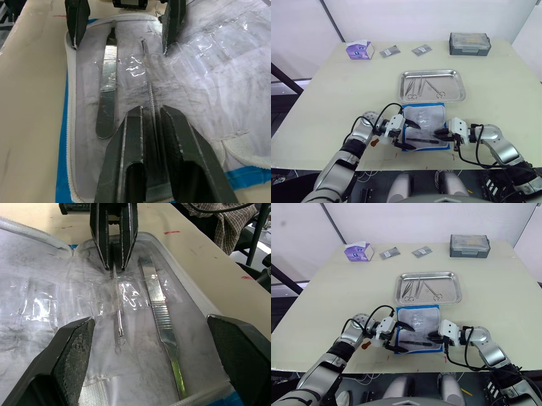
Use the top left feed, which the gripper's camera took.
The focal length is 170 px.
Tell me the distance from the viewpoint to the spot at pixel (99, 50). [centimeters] approximately 13.8 cm
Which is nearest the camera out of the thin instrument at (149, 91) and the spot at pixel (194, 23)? the thin instrument at (149, 91)
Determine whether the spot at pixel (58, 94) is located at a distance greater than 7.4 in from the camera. no
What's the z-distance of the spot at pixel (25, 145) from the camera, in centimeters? approximately 10.1 cm
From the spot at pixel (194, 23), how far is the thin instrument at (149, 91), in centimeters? approximately 8.0 cm
